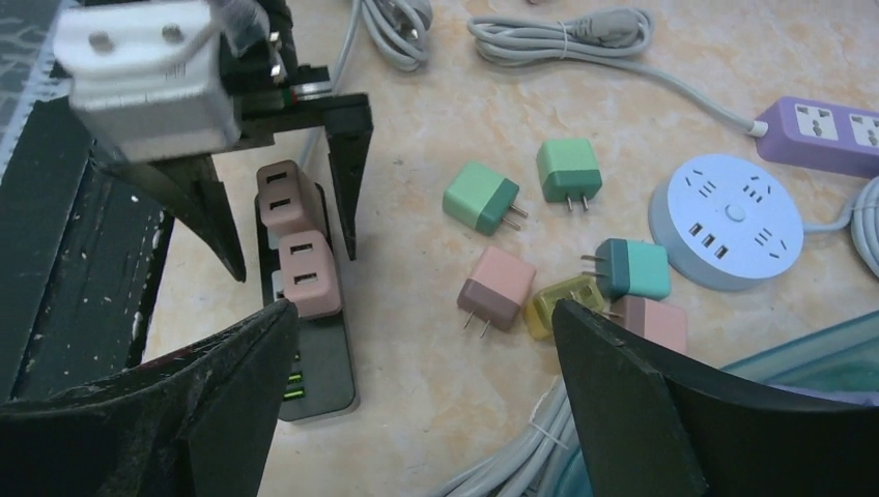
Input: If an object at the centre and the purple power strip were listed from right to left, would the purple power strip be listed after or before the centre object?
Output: before
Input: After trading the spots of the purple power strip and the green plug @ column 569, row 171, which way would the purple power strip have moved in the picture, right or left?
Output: left
